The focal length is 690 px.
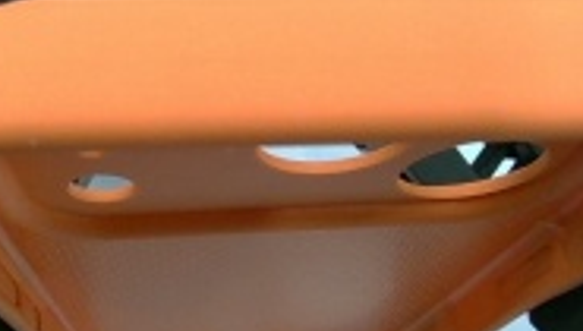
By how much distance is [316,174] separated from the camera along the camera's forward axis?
0.216 feet

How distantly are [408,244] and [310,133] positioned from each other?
39 mm

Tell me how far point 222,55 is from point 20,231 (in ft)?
0.11

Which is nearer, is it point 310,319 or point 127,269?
point 127,269

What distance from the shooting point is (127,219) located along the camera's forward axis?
69mm

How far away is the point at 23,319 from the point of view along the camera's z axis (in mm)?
77

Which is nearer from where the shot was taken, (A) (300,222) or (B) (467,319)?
(A) (300,222)

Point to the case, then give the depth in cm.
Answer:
(338, 209), 7.3 cm

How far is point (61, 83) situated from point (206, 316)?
67 millimetres

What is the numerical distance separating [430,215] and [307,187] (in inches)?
0.58

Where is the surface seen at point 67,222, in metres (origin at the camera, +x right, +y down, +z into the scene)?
(-0.022, 0.006, 0.067)

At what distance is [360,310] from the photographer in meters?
0.11

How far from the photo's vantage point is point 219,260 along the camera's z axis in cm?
7.9

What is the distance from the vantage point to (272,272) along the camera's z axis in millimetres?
85

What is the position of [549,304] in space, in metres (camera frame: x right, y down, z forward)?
(0.035, 0.019, 0.097)

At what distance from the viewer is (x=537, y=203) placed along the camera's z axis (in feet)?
0.24

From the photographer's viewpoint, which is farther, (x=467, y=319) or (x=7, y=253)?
(x=467, y=319)

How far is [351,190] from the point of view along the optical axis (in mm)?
70
